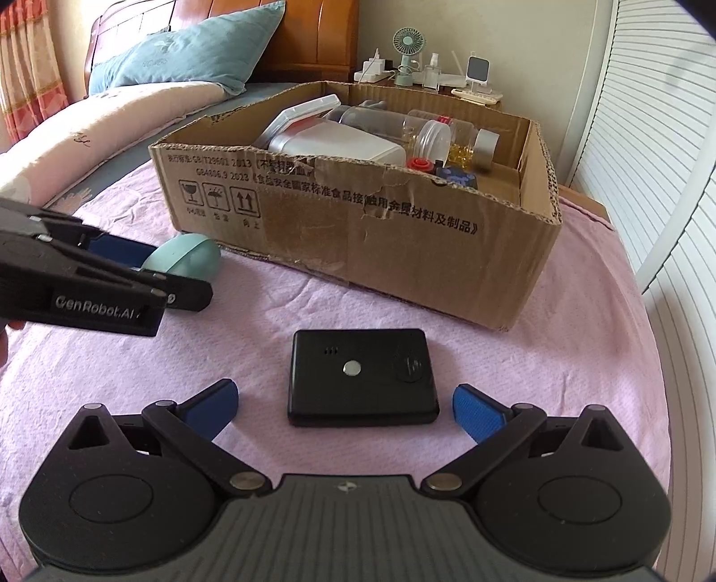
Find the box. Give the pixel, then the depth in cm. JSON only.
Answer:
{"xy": [367, 242], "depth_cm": 16.7}

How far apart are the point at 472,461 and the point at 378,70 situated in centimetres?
111.1

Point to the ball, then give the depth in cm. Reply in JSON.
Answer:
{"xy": [188, 258], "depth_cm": 18.4}

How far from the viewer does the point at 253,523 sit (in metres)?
0.04

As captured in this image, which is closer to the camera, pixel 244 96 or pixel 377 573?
pixel 377 573

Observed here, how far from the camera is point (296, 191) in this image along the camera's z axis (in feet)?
0.53

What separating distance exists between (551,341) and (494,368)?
0.05 m

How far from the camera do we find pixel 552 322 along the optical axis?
0.601 feet

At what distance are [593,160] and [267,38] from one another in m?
1.13

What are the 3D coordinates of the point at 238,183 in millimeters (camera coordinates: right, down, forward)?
(-61, -70, 174)

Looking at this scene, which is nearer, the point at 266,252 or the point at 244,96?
the point at 266,252

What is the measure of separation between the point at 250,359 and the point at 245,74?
1.03 m

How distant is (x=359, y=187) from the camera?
145 millimetres

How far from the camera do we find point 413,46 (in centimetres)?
78.7

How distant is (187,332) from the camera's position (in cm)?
17.5

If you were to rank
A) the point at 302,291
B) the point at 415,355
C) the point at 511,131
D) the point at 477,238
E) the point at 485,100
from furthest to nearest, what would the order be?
the point at 485,100 > the point at 511,131 > the point at 302,291 > the point at 415,355 > the point at 477,238

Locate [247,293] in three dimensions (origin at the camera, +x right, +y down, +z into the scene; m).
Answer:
(-0.059, -0.008, 0.195)

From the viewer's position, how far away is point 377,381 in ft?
0.49

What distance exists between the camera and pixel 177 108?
2.229 ft
